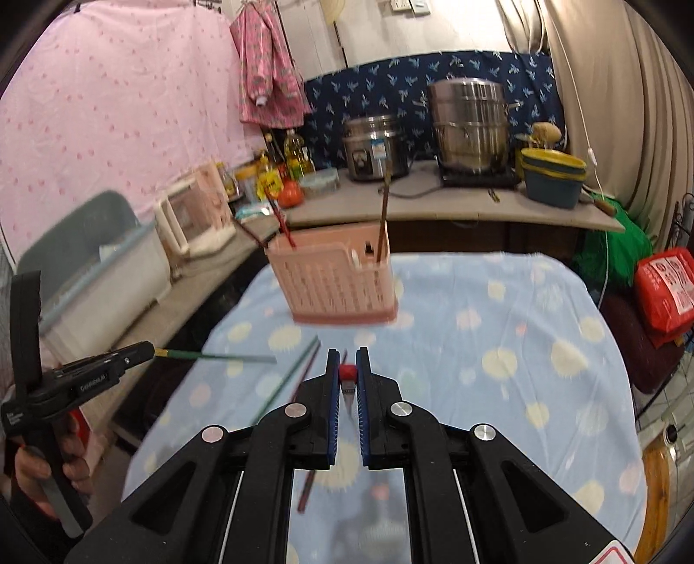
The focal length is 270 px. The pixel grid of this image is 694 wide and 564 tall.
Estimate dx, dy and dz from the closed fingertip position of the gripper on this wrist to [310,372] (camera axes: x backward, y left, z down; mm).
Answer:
(-248, 57, 81)

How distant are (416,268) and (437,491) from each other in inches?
18.37

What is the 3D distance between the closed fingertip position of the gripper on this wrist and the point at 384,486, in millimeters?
197

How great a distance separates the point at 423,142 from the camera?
3.509ft

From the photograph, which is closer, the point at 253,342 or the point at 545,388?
the point at 545,388

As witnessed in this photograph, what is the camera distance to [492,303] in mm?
392

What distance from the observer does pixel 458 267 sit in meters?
0.462

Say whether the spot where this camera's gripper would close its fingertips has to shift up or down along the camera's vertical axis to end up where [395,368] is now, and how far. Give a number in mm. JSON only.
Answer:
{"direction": "down", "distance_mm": 67}

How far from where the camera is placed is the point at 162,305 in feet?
1.703

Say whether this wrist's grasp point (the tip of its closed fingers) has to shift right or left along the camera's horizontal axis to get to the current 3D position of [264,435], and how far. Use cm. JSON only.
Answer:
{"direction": "left", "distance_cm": 2.3}

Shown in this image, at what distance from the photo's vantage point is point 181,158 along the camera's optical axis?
758 millimetres

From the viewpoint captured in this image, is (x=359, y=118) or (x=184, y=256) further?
(x=359, y=118)

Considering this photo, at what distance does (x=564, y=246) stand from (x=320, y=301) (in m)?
0.806

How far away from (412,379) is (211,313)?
62.7 centimetres

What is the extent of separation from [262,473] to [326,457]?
19mm

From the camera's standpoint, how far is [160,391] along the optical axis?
640 millimetres

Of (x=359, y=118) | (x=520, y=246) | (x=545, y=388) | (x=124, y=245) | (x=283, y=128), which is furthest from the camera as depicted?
(x=283, y=128)

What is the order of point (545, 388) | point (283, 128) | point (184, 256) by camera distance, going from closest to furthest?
point (545, 388), point (184, 256), point (283, 128)

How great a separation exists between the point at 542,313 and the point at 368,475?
34.1cm

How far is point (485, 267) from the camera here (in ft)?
1.464

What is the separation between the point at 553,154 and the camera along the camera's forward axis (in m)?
0.587

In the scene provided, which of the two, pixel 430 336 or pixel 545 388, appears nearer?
pixel 545 388

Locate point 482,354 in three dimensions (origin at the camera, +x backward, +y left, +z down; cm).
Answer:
(-32.8, -18.3, 8.5)

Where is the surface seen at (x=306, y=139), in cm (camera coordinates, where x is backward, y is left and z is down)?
(-122.1, 22.1, -78.8)

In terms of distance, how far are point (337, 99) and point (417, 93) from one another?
370mm

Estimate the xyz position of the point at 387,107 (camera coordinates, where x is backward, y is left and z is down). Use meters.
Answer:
(-0.982, -0.172, -0.816)

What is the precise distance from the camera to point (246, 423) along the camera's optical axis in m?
0.320
